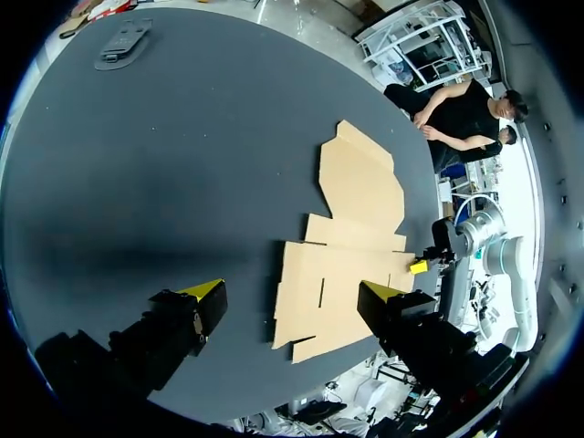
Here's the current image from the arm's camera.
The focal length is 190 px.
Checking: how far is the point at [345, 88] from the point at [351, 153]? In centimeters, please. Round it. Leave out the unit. 17
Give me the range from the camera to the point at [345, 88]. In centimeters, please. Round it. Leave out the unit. 34
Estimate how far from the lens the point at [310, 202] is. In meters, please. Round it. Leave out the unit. 0.26
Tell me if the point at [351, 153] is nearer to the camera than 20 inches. yes
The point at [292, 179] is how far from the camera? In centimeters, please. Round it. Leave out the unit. 24
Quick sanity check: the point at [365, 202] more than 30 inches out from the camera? no
